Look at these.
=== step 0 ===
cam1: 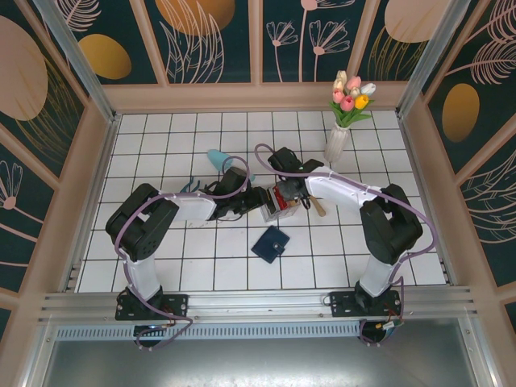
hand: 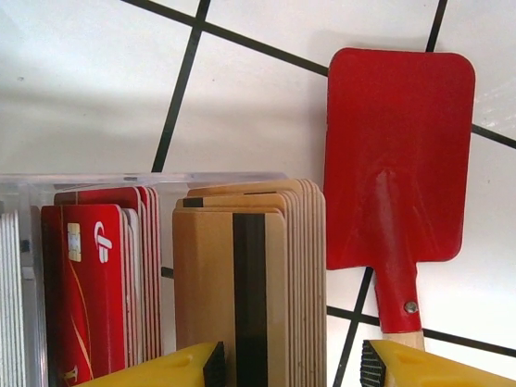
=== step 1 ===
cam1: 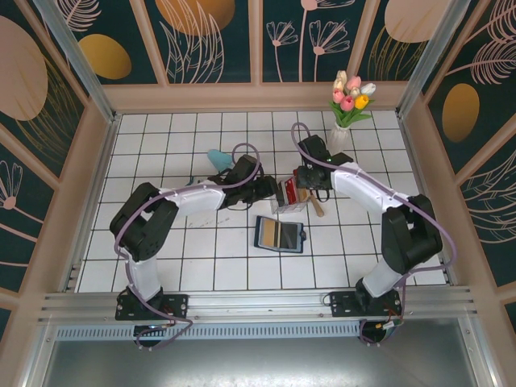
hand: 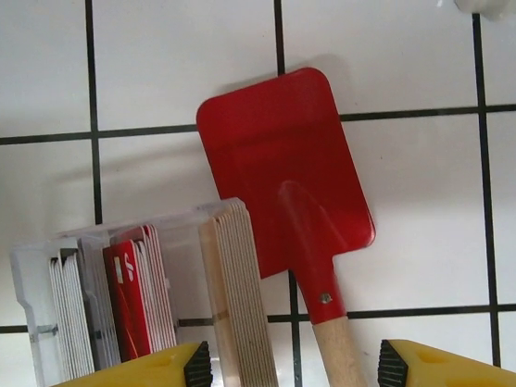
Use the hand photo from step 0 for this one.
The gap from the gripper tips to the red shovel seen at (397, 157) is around 4 inches.
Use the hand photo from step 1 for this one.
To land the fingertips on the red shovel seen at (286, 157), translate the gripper 0 inches left, 1 inch up and 4 inches forward.
